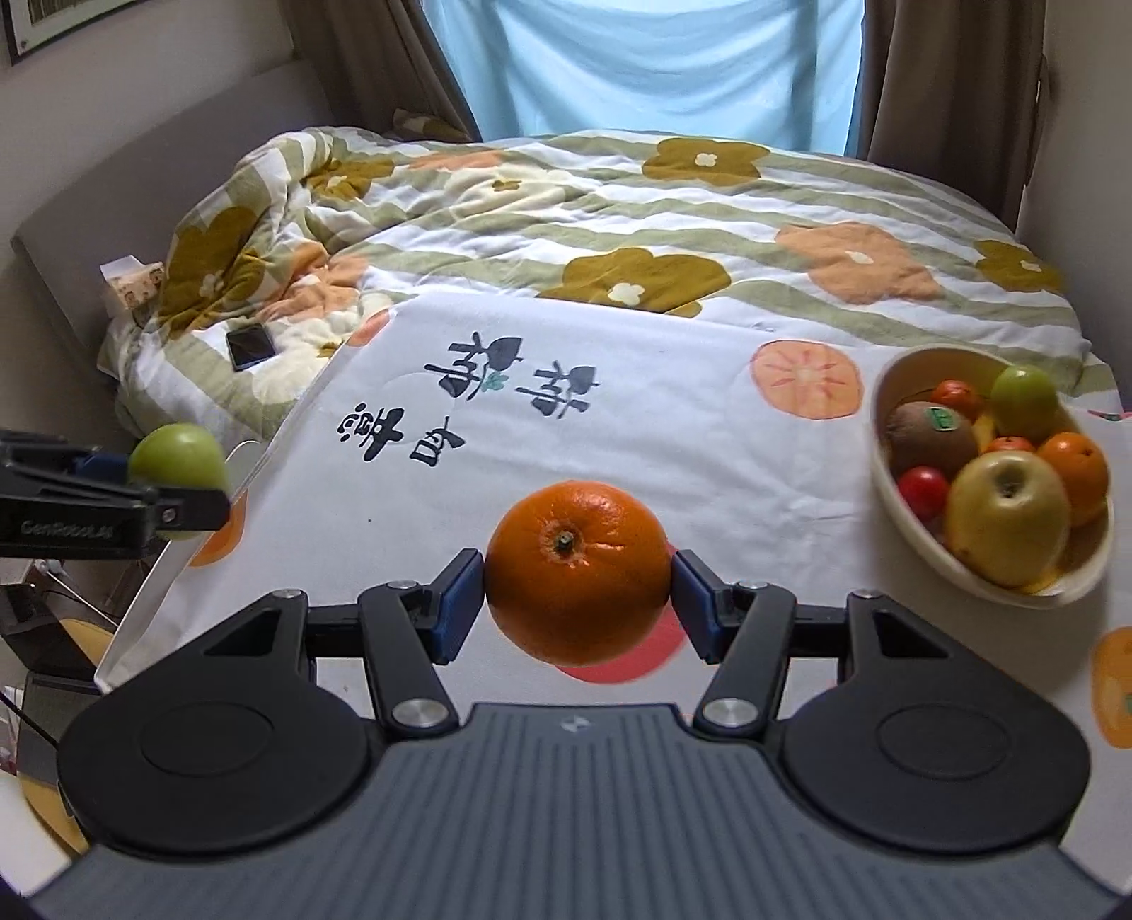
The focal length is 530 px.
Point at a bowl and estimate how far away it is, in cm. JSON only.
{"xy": [935, 550], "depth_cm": 20.2}
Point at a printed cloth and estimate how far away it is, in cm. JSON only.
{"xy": [707, 453], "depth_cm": 29.8}
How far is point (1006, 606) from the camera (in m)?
0.20
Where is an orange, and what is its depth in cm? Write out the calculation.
Pixel: (579, 572)
Opposite edges: (486, 588), (670, 558)
Size in the image = √((670 - 486)² + (588 - 558)²) = 186 px
Physical size ≈ 4.6 cm
Depth = focal length · physical size / size in the image = 530 · 4.6 / 186 = 13.1 cm
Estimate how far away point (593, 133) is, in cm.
115.7
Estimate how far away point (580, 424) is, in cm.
32.3
